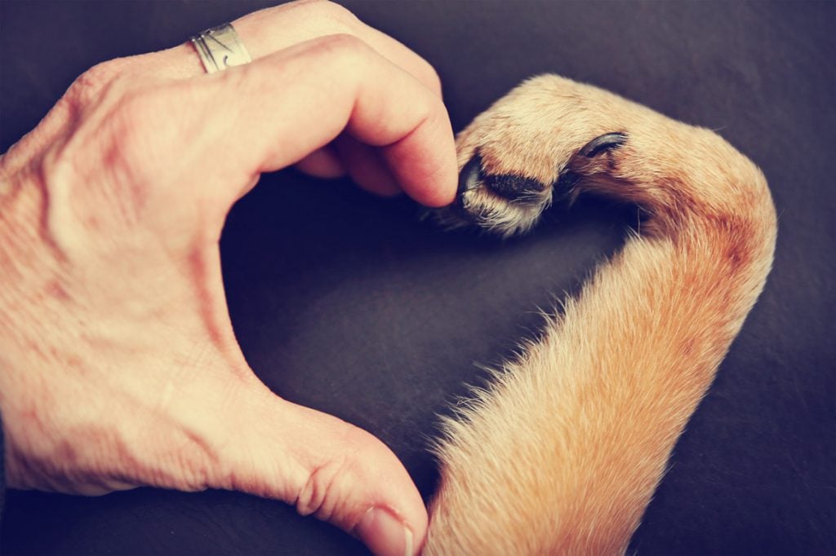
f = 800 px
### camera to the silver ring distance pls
0.190 m

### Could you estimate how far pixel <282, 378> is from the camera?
0.208 m

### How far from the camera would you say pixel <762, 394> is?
0.210 m

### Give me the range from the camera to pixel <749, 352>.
0.212 m

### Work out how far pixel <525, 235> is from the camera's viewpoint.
0.215 m

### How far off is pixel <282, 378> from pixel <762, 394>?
0.126 m

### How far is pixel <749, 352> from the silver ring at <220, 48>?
0.155 m

